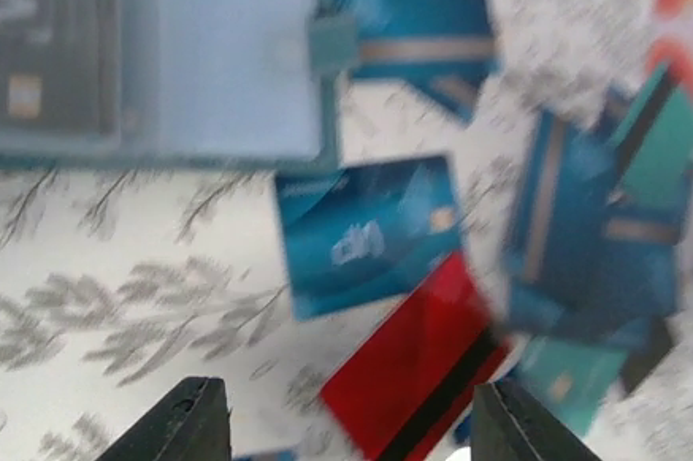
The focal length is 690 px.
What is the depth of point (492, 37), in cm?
31.5
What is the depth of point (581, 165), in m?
0.335
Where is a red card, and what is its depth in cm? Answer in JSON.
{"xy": [395, 395], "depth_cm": 26.3}
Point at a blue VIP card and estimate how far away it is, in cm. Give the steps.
Location: (368, 216)
Edges: (363, 165), (382, 298)
Span in pixels = √((382 - 363)² + (298 - 165)²) = 134 px
Real span ≈ 5.2 cm
Depth = focal length × real span / span in pixels = 690 × 5.2 / 134 = 26.8 cm
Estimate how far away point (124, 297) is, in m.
0.217
